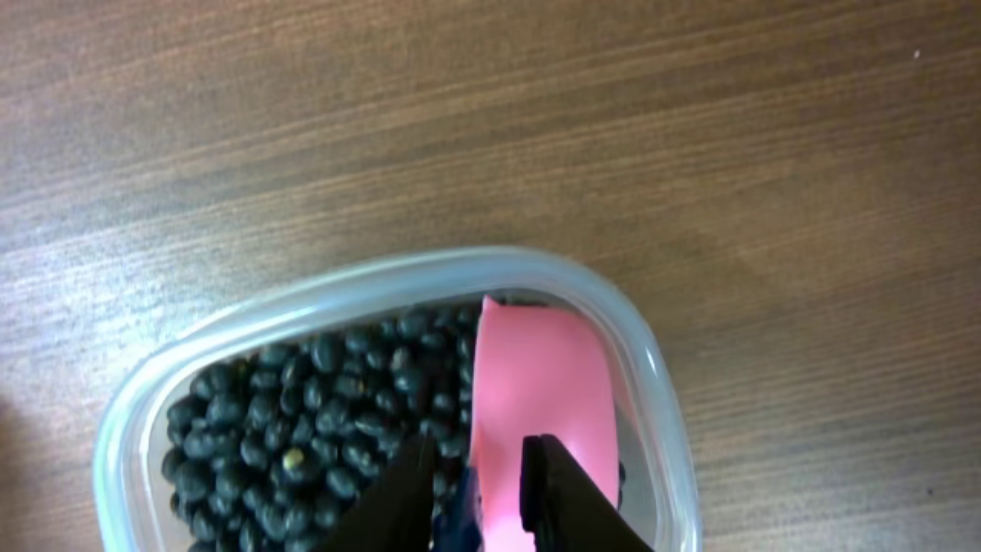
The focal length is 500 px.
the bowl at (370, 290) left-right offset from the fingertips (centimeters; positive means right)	-3
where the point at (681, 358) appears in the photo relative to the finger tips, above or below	above
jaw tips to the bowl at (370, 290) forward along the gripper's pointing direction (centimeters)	5
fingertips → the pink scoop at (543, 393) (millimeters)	37
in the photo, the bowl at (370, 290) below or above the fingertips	above
